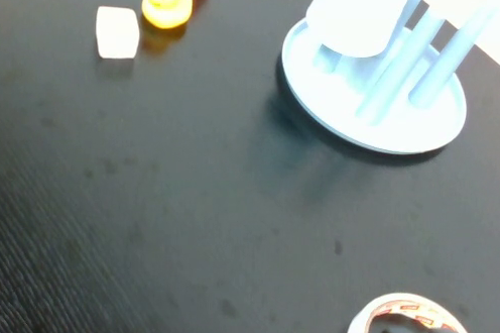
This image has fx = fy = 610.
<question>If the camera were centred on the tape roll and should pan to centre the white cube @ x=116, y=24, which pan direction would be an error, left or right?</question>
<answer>right</answer>
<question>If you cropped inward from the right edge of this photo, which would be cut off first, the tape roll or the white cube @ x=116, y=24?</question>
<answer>the tape roll</answer>
